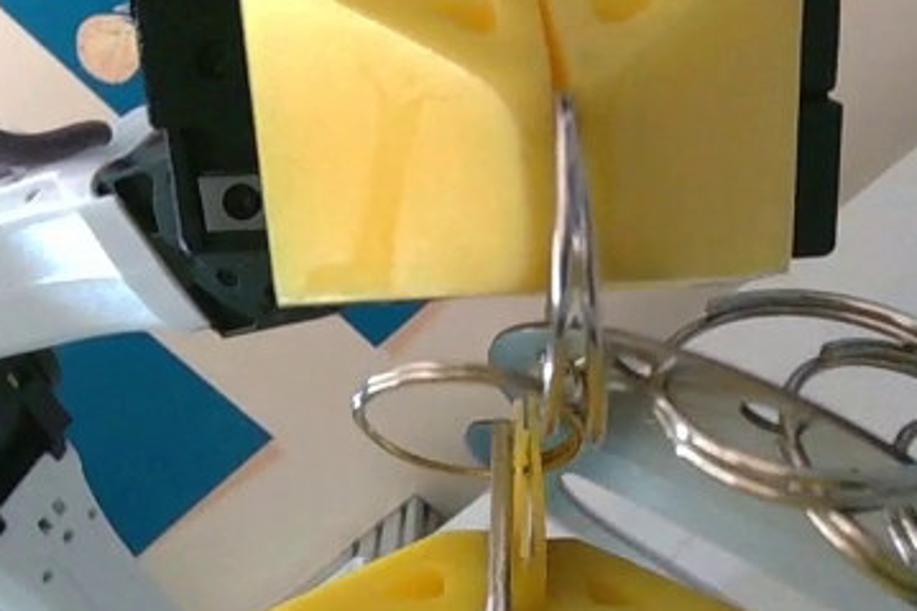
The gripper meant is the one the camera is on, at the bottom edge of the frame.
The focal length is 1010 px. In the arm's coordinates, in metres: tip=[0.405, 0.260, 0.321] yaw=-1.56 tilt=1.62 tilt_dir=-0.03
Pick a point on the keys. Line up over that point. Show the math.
Keys: at (517, 512)
Going straight down, the gripper lands: below the picture
Error right in the picture ≈ 0.012 m
Error up in the picture ≈ -0.011 m, after correcting for the viewing angle (in raw pixels, the point is above the landing spot)
Picture right, in the arm's axes = (cos(yaw), sin(yaw)) = (cos(-1.56), sin(-1.56)) = (0.011, -1.000)
Picture up, in the arm's axes = (-sin(yaw), cos(yaw)) = (1.000, 0.011)
Move = error right × picture right + error up × picture up = 0.012 × (0.011, -1.000) + (-0.011) × (1.000, 0.011) = (-0.011, -0.012) m
Goal = tip + move = (0.405, 0.260) + (-0.011, -0.012) = (0.394, 0.248) m
Length of the move = √((-0.011)² + (-0.012)²) = 0.016 m
Lined up already (within 0.02 m)? 0.016 < 0.02, so yes
